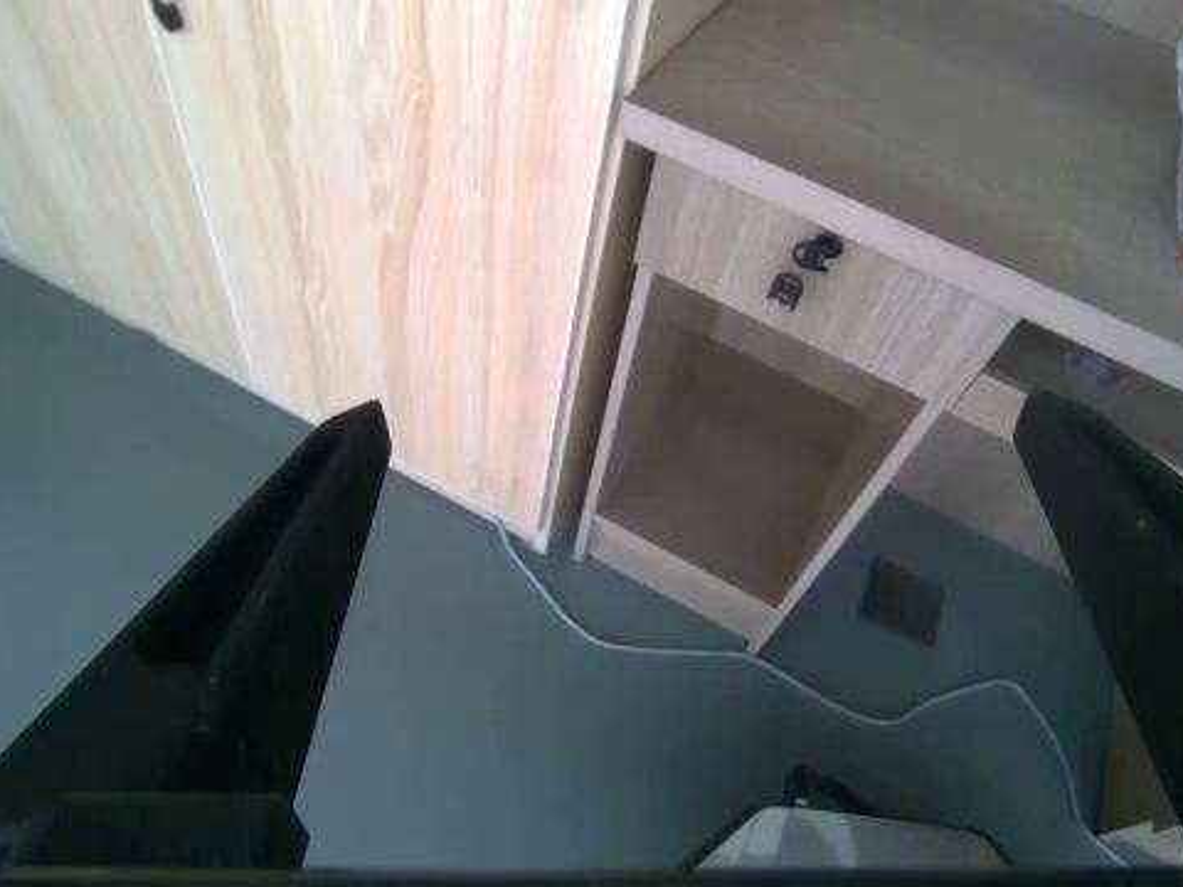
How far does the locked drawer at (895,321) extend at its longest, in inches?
11.3 inches

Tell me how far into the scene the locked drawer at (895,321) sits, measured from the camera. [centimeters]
62.0 centimeters

